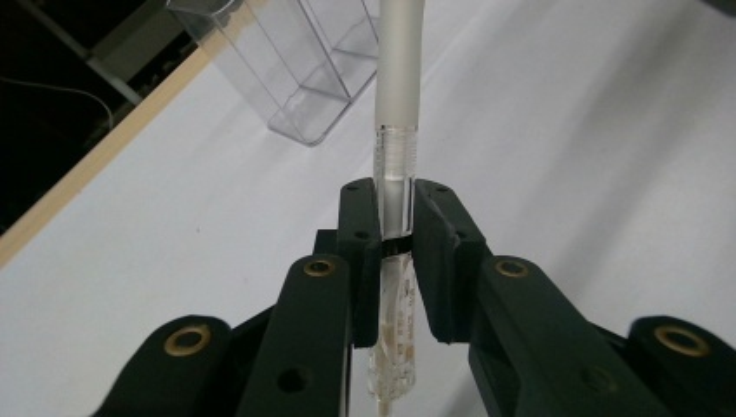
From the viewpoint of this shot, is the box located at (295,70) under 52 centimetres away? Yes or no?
yes
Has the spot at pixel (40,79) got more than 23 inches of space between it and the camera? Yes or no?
yes
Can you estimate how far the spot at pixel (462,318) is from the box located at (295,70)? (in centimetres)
about 18.5 centimetres
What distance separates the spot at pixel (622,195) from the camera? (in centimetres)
about 16.8 centimetres
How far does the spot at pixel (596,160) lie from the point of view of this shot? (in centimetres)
about 18.1 centimetres
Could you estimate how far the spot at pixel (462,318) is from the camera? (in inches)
about 3.2 inches
